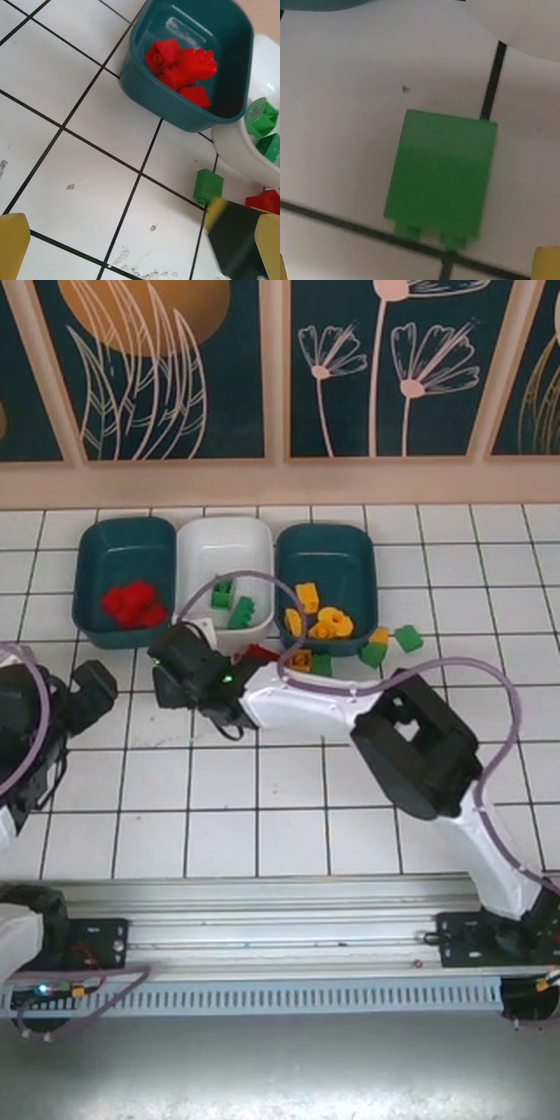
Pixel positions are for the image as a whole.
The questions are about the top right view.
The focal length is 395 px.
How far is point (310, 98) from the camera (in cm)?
16.3
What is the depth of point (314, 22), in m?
0.172
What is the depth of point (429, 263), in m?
0.136
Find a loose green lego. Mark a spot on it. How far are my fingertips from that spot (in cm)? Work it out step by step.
Where the fingertips would meet: pixel (407, 272), depth ≈ 9.3 cm
Loose green lego: pixel (441, 173), depth ≈ 12.8 cm
Forward = object depth - fingertip depth = 12.8 - 9.3 = 3.5 cm
Right of the fingertips ≈ 1.2 cm
Down from the fingertips ≈ -1.9 cm
Total distance = √(forward² + right² + down²) = √(3.5² + 1.2² + (-1.9)²) = 4.2 cm
